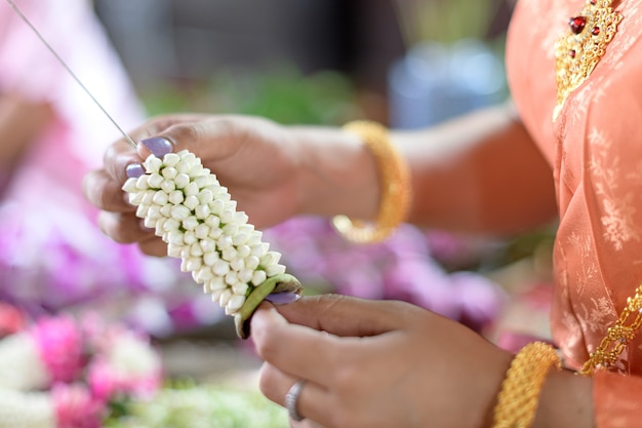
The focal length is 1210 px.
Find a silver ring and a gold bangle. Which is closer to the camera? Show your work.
Silver ring: at (293, 400), depth ≈ 54.9 cm
Gold bangle: at (387, 184), depth ≈ 78.5 cm
Depths: 54.9 < 78.5
Closer: silver ring
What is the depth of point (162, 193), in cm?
57.3
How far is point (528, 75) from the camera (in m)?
0.643
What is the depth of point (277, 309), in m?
0.569
